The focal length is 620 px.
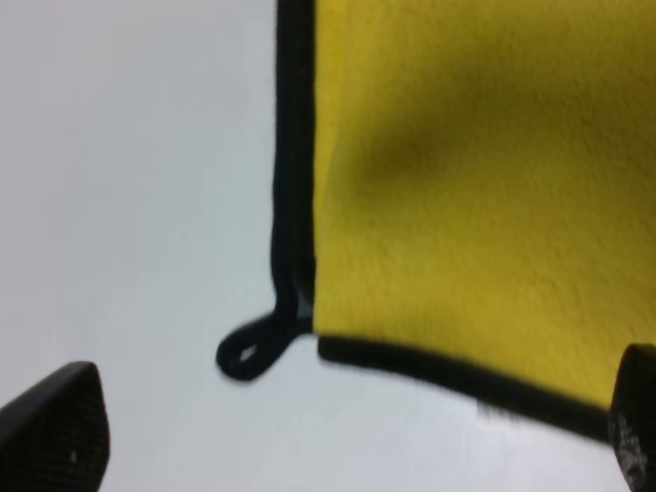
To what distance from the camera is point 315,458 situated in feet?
0.73

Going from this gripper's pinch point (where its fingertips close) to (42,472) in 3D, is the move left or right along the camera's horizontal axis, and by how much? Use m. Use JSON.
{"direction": "left", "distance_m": 0.050}

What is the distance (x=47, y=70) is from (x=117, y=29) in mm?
37

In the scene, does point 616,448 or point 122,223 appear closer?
point 616,448

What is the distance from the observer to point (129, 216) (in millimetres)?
234

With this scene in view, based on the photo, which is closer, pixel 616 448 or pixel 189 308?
pixel 616 448

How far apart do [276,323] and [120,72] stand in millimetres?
107

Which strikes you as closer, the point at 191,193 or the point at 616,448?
the point at 616,448

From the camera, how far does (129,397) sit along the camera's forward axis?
9.79 inches

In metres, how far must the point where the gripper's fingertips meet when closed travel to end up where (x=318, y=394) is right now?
0.10

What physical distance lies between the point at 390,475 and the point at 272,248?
8.9 cm

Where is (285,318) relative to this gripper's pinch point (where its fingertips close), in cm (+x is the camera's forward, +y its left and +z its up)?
(8.7, 2.0, 0.7)

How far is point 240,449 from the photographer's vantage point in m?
0.23

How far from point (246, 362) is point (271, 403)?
0.057ft

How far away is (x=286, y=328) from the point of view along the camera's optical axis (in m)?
0.21

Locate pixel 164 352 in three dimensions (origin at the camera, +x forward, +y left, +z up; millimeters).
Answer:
(237, 64, -39)

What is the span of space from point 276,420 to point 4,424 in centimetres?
13.6

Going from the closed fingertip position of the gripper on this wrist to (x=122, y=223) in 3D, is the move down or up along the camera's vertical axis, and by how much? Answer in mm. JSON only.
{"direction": "up", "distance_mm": 40}

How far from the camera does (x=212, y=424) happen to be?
0.771 feet

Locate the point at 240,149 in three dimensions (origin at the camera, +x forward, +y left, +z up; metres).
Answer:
(0.209, 0.031, 0.034)

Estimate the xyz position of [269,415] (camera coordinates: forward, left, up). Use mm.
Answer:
(225, 23, -60)

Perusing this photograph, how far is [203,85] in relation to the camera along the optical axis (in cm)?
21.2

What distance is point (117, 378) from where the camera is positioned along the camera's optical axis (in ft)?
0.82

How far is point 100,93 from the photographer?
0.23 meters

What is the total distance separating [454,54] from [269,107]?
0.213ft
